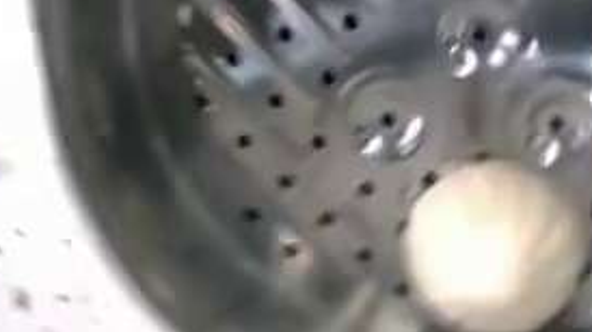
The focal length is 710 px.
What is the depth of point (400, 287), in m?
0.33
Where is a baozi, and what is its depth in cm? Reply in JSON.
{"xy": [491, 244], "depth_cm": 29.2}
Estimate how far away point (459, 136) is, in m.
0.32
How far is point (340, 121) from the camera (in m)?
0.31
